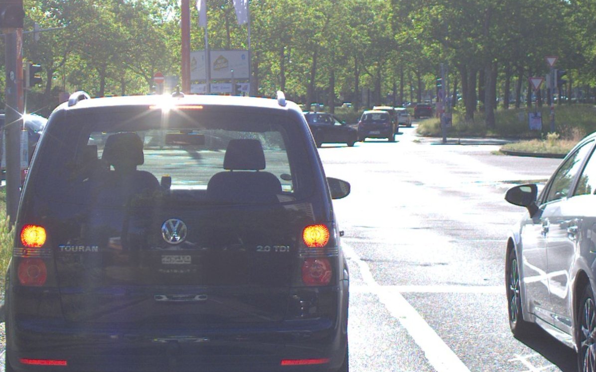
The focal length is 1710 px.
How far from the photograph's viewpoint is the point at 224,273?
8.09 m

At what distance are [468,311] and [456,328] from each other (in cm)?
111

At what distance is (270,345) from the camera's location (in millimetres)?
8011

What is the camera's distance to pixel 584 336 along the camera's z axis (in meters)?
9.69

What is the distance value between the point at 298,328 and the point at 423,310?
561cm

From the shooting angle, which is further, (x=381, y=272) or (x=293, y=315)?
(x=381, y=272)

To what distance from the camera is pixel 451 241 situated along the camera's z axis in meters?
21.3

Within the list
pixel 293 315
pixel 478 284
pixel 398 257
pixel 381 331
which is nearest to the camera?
pixel 293 315

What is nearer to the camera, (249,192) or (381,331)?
(249,192)

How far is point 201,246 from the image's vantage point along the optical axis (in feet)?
26.2

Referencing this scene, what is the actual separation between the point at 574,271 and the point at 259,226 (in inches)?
103

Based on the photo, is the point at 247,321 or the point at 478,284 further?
the point at 478,284

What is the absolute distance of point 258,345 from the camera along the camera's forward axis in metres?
8.00

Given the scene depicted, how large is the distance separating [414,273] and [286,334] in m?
8.87

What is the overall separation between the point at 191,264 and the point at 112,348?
21.1 inches

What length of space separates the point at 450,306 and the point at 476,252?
5581mm

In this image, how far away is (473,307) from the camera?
13.9 meters

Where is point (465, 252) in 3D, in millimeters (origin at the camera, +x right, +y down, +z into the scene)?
(1898, 743, 19492)

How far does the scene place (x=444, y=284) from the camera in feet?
51.5

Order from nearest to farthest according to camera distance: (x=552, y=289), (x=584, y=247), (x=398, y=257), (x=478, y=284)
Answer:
(x=584, y=247)
(x=552, y=289)
(x=478, y=284)
(x=398, y=257)

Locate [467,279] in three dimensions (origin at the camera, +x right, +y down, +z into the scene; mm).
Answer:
(1595, 870, 16169)

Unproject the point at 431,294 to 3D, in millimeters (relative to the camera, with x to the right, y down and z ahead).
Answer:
(1138, 921, 14683)

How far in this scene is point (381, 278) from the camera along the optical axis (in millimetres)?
16193
